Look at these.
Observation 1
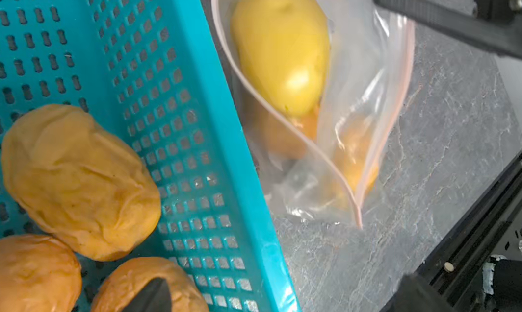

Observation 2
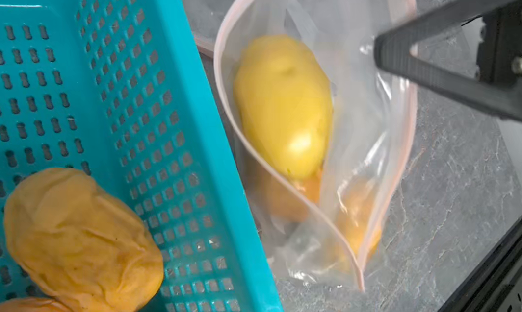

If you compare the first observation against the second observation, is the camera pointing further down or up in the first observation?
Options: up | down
down

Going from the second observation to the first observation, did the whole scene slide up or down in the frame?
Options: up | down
up

